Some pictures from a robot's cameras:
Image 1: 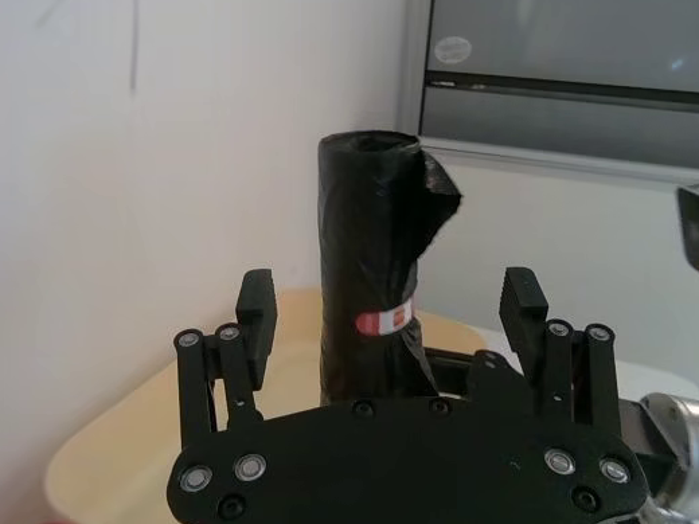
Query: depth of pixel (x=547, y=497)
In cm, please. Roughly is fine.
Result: 10 cm
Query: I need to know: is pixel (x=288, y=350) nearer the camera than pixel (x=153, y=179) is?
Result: no
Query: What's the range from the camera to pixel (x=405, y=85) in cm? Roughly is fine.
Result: 100 cm
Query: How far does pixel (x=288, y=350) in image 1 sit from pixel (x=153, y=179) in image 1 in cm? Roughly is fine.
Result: 29 cm
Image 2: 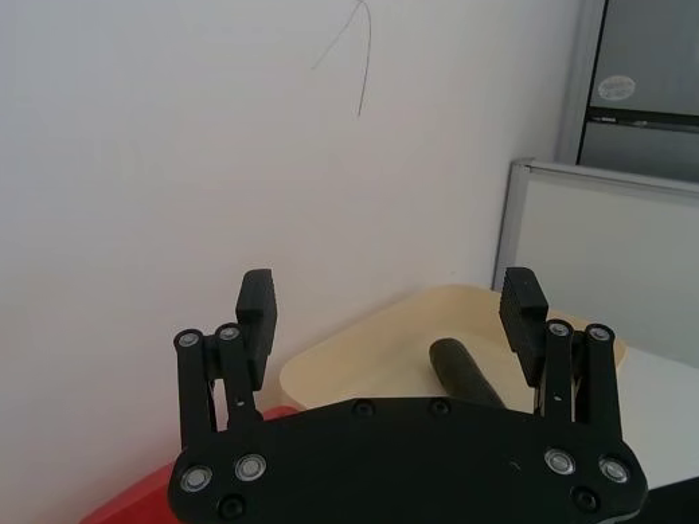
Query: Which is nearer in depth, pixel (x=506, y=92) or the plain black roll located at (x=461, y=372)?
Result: the plain black roll located at (x=461, y=372)
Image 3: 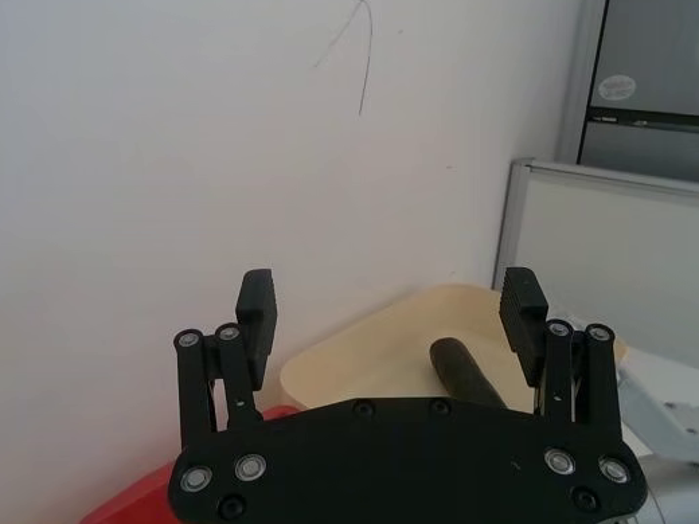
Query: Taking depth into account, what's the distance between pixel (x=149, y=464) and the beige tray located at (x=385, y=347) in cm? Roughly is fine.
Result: 31 cm
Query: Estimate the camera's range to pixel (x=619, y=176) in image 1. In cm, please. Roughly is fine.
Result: 73 cm
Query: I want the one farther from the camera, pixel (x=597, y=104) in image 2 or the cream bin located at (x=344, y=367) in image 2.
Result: pixel (x=597, y=104) in image 2
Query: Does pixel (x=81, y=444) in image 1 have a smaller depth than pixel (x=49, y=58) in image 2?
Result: no
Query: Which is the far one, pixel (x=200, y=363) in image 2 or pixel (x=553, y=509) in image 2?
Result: pixel (x=200, y=363) in image 2
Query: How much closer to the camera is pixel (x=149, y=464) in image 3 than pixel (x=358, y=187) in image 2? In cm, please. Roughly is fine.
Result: 15 cm
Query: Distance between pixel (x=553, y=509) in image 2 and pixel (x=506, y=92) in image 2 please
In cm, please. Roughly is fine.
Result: 81 cm
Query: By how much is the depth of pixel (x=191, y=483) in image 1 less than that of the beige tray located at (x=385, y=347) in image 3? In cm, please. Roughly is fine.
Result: 55 cm
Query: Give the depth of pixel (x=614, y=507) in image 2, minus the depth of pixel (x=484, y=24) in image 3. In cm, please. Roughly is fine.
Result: -59 cm
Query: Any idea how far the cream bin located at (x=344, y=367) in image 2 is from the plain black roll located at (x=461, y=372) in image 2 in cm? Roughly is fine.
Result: 14 cm
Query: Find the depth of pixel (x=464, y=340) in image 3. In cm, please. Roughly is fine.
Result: 75 cm
